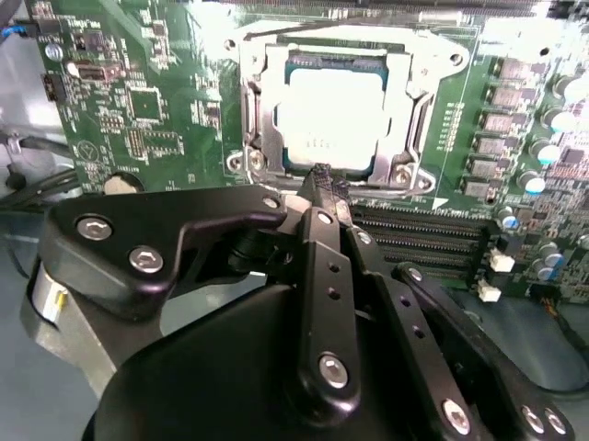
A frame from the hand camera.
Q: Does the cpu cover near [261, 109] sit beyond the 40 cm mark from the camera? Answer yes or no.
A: no
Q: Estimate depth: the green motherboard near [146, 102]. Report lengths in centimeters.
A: Depth: 17.8 cm.
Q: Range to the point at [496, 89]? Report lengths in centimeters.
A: 14.3 cm, roughly.
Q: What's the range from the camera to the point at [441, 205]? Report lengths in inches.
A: Its depth is about 7.1 in.
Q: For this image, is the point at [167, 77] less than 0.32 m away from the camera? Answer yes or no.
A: yes
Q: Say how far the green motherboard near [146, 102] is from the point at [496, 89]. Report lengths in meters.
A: That's roughly 0.156 m.
